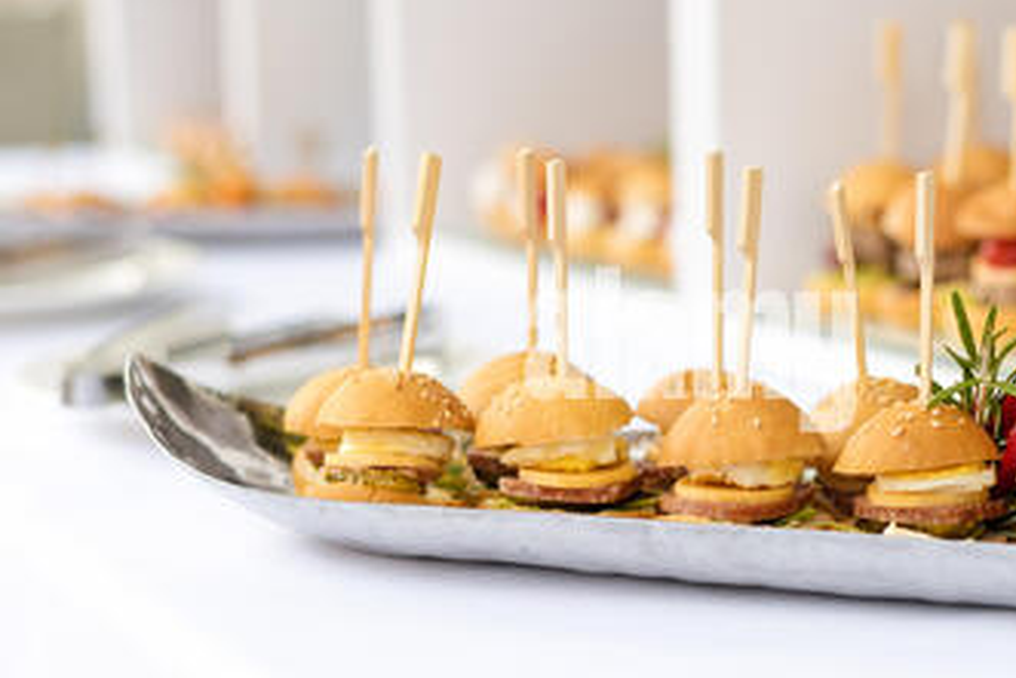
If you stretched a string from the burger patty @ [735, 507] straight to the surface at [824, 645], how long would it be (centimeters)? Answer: 6.3
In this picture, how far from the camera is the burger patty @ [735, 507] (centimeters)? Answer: 85.7
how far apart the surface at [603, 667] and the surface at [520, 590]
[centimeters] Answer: 7.5
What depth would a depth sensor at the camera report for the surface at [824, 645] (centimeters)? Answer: 80.9
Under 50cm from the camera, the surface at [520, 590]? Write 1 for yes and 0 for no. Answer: 0
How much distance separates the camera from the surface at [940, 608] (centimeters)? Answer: 83.6
